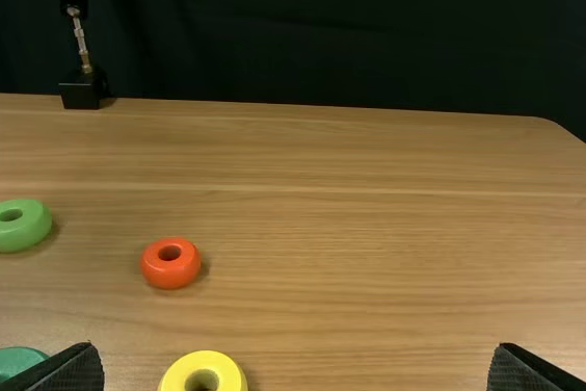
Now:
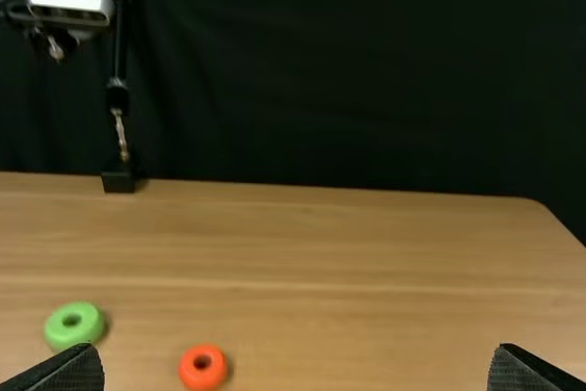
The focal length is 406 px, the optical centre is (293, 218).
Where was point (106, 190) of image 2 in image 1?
[66, 107]
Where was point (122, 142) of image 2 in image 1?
[82, 51]
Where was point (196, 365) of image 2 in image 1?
[163, 257]
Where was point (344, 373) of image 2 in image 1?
[342, 269]
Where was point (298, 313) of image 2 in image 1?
[286, 213]
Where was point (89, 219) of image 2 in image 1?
[44, 131]
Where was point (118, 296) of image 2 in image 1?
[74, 199]
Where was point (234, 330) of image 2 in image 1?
[210, 229]
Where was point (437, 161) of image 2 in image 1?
[436, 82]
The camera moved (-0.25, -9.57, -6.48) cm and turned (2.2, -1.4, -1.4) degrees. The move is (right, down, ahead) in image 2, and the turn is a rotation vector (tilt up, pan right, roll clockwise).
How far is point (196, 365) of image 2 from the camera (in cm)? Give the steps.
In image 1: (163, 257)
Lens distortion: small
Without the rotation = (163, 257) rotated by (-2.2, 1.4, 1.4) degrees = (172, 269)
Shift in y = 269 - 365 = -96 px
Pixels from centre = 269 - 218 = 51 px
Depth = (focal length · move down - pixels from centre · move ahead) / shift = (406 · (-9.57) - 51 · (-6.48)) / (-96) = (-3885.42 - (-330.48)) / (-96) = -3554.94 / (-96) = 37.0 cm
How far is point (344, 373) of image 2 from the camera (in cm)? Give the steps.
In image 1: (342, 269)
Lens distortion: small
Without the rotation = (342, 269) rotated by (-2.2, 1.4, 1.4) degrees = (351, 286)
Shift in y = 286 - 373 = -87 px
Pixels from centre = 286 - 218 = 68 px
Depth = (focal length · move down - pixels from centre · move ahead) / shift = (406 · (-9.57) - 68 · (-6.48)) / (-87) = (-3885.42 - (-440.64)) / (-87) = -3444.78 / (-87) = 39.6 cm
